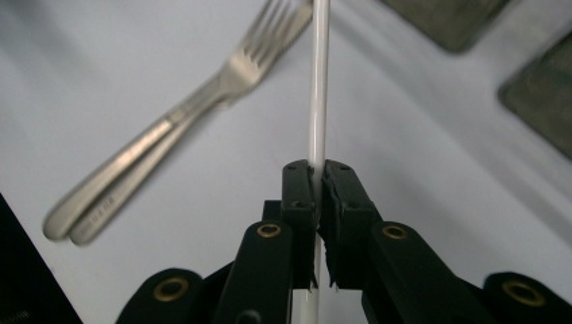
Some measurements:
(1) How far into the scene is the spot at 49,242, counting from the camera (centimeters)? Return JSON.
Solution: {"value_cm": 18.6}
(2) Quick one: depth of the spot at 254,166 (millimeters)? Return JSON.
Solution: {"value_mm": 173}
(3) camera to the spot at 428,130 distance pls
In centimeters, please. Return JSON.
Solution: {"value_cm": 16.0}
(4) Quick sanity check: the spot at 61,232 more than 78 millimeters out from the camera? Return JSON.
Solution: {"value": true}
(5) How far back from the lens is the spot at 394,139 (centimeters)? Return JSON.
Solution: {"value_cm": 16.2}
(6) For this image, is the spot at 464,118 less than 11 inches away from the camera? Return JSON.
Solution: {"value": true}
